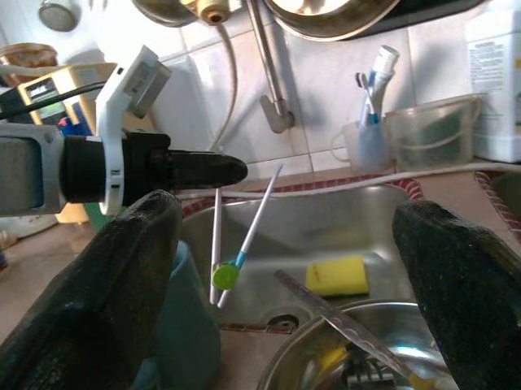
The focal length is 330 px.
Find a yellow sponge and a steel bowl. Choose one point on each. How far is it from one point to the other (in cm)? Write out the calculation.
Yellow sponge: pixel (340, 276), depth ≈ 52.5 cm
Steel bowl: pixel (313, 19), depth ≈ 48.4 cm
Offset in the image plane ≈ 39.5 cm
Depth offset = 52.5 - 48.4 = 4.1 cm
Straight-line distance = √(offset in the image plane² + depth offset²) = √(39.5² + 4.1²) = 39.7 cm
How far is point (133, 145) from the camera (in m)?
0.228
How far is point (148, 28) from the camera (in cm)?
64.9
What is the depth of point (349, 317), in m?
0.214
